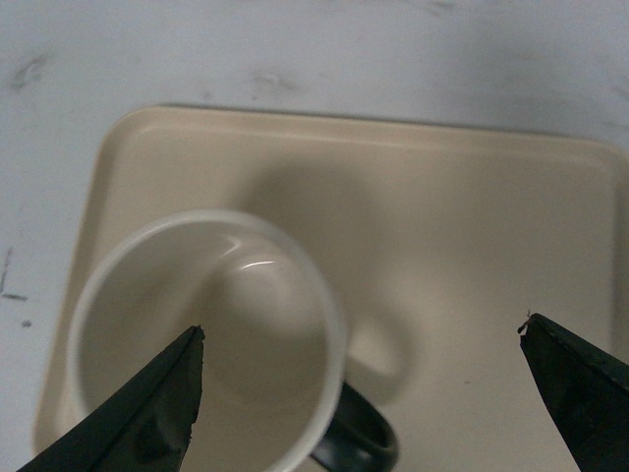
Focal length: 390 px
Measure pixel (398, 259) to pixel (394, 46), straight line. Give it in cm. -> 12.8 cm
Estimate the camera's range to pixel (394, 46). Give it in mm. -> 232 mm
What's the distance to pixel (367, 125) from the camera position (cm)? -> 21.7 cm
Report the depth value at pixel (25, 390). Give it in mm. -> 221 mm
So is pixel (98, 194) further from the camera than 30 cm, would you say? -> no
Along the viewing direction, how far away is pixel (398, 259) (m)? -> 0.206 m
